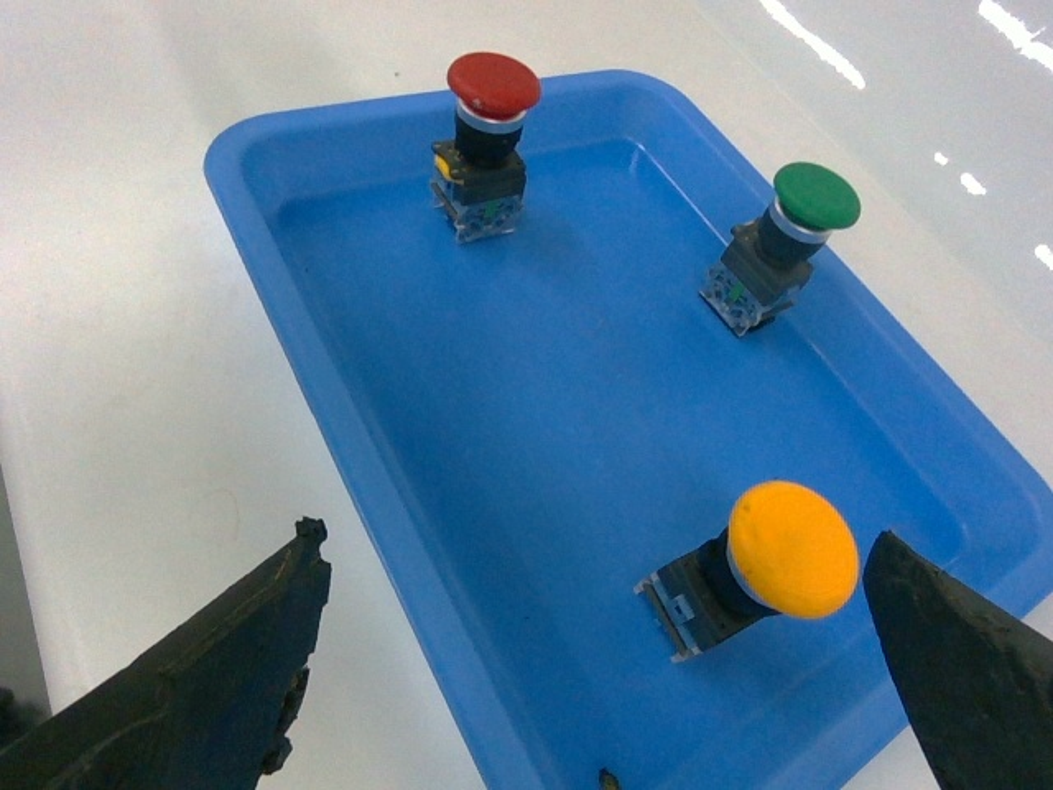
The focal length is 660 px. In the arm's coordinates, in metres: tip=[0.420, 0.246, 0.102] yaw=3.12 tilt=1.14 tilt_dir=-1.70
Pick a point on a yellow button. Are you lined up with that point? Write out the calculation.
Yellow button: at (774, 560)
Going straight down, the gripper lands at: (487, 685)
Error right in the picture ≈ 0.066 m
Error up in the picture ≈ 0.025 m
Picture right, in the arm's axes = (cos(yaw), sin(yaw)) = (cos(3.12), sin(3.12)) = (-1.000, 0.022)
Picture up, in the arm's axes = (-sin(yaw), cos(yaw)) = (-0.022, -1.000)
Move = error right · picture right + error up · picture up = 0.066 · (-1.000, 0.022) + 0.025 · (-0.022, -1.000) = (-0.067, -0.024) m
Goal = tip + move = (0.420, 0.246) + (-0.067, -0.024) = (0.353, 0.222) m
Length of the move = √((-0.067)² + (-0.024)²) = 0.071 m
Lined up (within 0.02 m)? 0.071 ≥ 0.02, so no
